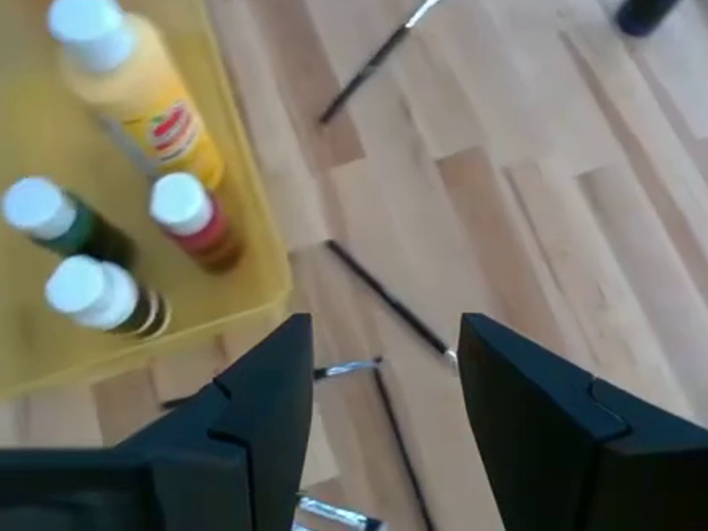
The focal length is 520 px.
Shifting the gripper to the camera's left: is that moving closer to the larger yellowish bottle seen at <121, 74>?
yes
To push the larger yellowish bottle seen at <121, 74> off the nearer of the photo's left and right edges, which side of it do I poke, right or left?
right
